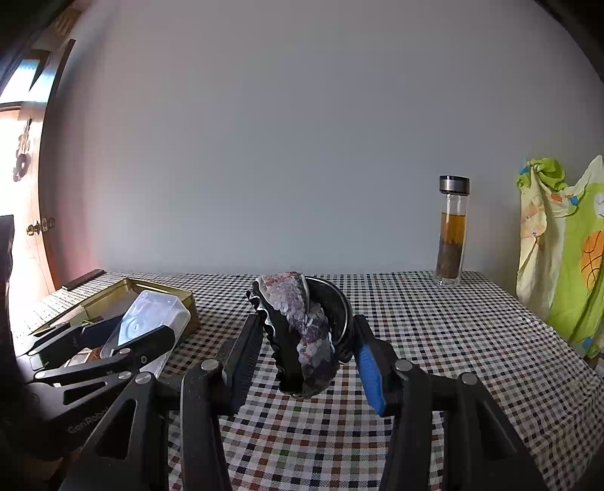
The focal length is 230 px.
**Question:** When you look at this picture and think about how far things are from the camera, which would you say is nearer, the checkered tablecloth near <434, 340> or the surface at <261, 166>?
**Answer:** The checkered tablecloth near <434, 340>

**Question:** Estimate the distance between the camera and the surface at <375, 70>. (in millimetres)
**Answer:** About 352 mm

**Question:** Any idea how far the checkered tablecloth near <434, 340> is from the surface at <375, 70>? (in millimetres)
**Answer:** About 512 mm

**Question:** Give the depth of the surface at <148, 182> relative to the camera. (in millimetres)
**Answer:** About 477 mm

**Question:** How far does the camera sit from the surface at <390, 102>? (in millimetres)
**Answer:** About 373 mm

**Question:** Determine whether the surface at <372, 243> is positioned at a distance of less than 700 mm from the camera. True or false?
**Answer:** True

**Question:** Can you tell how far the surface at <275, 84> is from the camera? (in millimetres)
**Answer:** About 384 mm

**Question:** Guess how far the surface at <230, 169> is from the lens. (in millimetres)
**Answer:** About 450 mm

